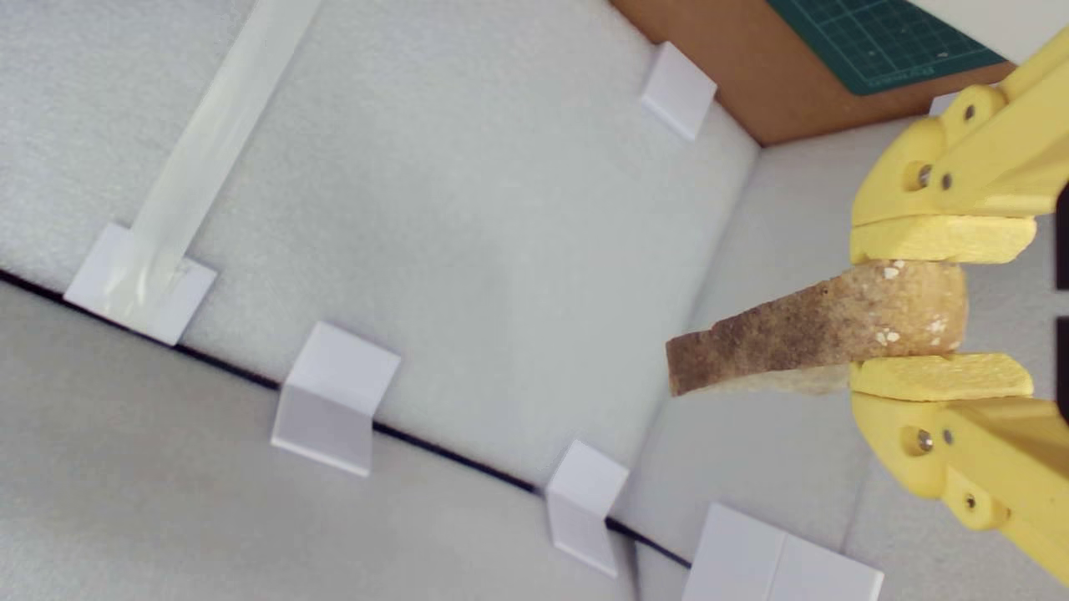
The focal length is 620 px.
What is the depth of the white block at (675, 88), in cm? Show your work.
Actual span ≈ 7.3 cm
Edges: (650, 69), (706, 112)
Apparent span = √((706 − 650)² + (112 − 69)²) = 71 px
Distance from the camera = focal length × actual span / apparent span = 620 × 7.3 / 71 = 63.7 cm
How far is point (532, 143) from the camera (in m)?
0.542
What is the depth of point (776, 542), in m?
0.475
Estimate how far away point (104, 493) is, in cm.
31.9
